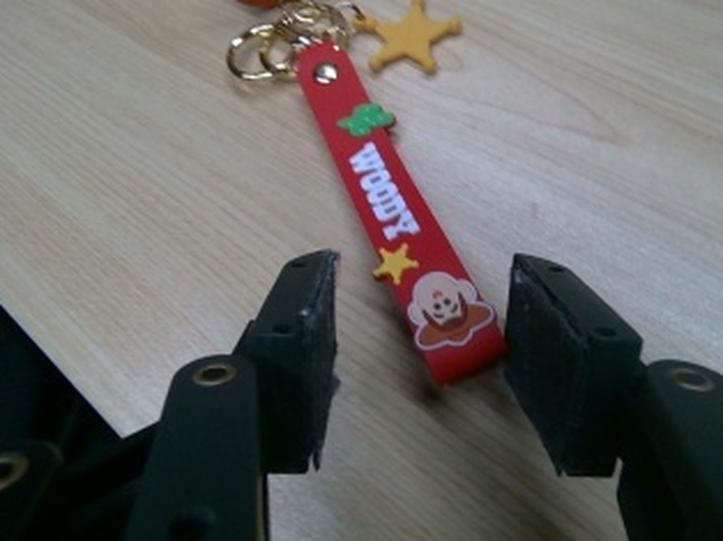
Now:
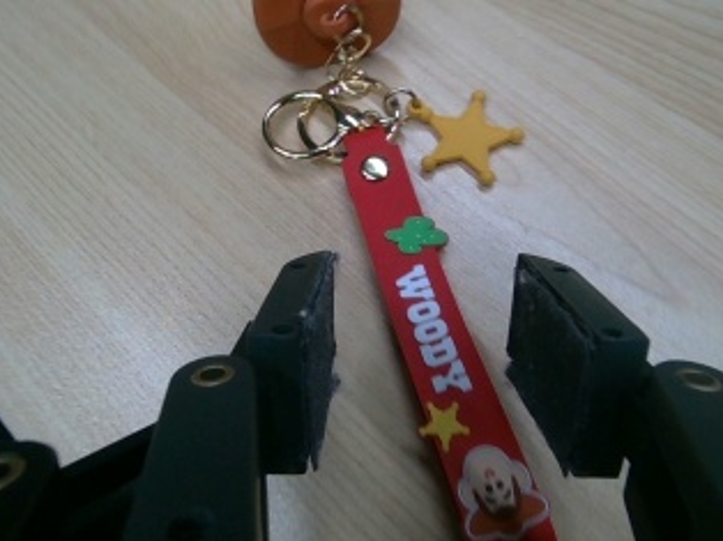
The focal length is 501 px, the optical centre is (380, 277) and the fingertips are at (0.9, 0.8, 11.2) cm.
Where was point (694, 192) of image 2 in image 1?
[630, 43]
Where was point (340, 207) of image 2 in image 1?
[300, 116]
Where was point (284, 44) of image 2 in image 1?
out of view
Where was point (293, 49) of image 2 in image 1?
out of view
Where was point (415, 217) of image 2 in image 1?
[364, 105]
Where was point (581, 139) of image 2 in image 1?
[516, 19]
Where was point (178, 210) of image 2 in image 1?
[162, 144]
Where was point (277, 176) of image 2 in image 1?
[244, 100]
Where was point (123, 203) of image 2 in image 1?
[116, 145]
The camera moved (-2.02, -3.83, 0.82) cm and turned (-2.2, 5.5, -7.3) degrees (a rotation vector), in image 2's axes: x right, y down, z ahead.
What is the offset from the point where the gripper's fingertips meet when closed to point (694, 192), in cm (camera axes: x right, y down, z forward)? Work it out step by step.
Match in image 1: (630, 43)
Lens distortion: small
With the camera's turn undone = (630, 43) rotated by (2.2, -5.5, 7.3) degrees = (604, 60)
Disparity in y = 60 - 192 = -132 px
Pixels from centre = 60 - 277 = -217 px
Depth = (focal length * move down - pixels from centre * move ahead) / disparity = (501 * (-3.83) - (-217) * 0.82) / (-132) = (-1918.83 - (-177.94)) / (-132) = -1740.89 / (-132) = 13.2 cm
Right of the camera = (x - centre x) * depth / focal length = (694 - 380) * 13.2 / 501 = 8.3 cm
Down from the camera = (y - centre y) * depth / focal length = (192 - 277) * 13.2 / 501 = -2.2 cm
Offset = (right, down, depth) - fingertips = (8.3, -2.2, 13.2) - (0.9, 0.8, 11.2) = (7.4, -3.0, 2.0) cm
Between the fingers? no
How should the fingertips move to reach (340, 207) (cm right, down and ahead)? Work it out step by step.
Match in image 1: (300, 116)
Lens distortion: small
With the camera's turn undone = (300, 116) rotated by (2.2, -5.5, 7.3) degrees = (272, 79)
Disparity in y = 79 - 207 = -128 px
Pixels from centre = 79 - 277 = -198 px
Depth = (focal length * move down - pixels from centre * move ahead) / disparity = (501 * (-3.83) - (-198) * 0.82) / (-128) = (-1918.83 - (-162.36)) / (-128) = -1756.47 / (-128) = 13.7 cm
Right of the camera = (x - centre x) * depth / focal length = (340 - 380) * 13.7 / 501 = -1.1 cm
Down from the camera = (y - centre y) * depth / focal length = (207 - 277) * 13.7 / 501 = -1.9 cm
Offset = (right, down, depth) - fingertips = (-1.1, -1.9, 13.7) - (0.9, 0.8, 11.2) = (-2.0, -2.7, 2.5) cm
Between the fingers? no
